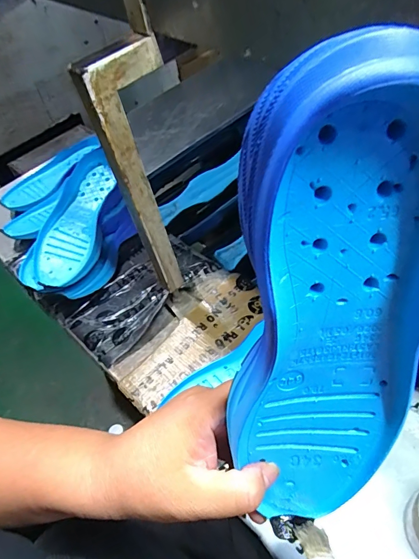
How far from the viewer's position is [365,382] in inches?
7.37

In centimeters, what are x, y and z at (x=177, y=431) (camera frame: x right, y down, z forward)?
(-1.8, 8.7, 21.2)

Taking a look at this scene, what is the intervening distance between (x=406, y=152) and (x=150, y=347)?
0.47m

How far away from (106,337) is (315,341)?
447 millimetres

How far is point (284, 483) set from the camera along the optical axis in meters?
0.22

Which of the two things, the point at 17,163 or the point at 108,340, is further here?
the point at 17,163

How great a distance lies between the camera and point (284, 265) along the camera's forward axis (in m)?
0.15

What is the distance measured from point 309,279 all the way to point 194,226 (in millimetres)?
644

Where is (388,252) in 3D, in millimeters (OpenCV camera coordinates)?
(71, -10, 148)

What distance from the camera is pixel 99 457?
226 millimetres

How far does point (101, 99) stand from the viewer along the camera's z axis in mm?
362

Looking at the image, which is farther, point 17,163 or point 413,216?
point 17,163

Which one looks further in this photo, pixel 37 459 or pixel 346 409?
pixel 37 459

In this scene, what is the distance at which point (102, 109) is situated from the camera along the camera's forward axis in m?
0.37

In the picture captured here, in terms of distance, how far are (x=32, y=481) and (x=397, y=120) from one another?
0.26 m

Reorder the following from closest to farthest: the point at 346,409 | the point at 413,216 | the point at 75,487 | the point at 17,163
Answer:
the point at 413,216
the point at 346,409
the point at 75,487
the point at 17,163

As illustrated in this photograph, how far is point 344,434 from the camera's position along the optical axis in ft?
0.67

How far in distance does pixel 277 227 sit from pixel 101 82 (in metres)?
0.28

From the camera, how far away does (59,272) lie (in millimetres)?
604

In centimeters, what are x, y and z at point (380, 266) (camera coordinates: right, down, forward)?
(6.9, -0.5, 15.1)

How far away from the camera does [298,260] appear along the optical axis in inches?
5.82

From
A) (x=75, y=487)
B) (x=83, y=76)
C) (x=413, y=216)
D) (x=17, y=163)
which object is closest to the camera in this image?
(x=413, y=216)

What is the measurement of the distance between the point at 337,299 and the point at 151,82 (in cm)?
100.4
